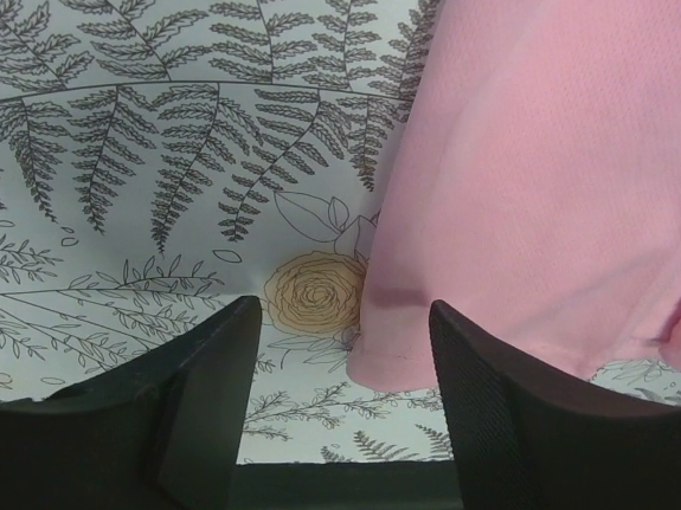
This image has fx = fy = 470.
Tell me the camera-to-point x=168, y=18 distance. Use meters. Approximately 0.105 metres
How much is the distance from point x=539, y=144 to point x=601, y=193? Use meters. Approximately 0.031 metres
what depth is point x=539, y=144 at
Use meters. Approximately 0.136 metres
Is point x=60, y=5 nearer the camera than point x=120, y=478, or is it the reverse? Point x=120, y=478
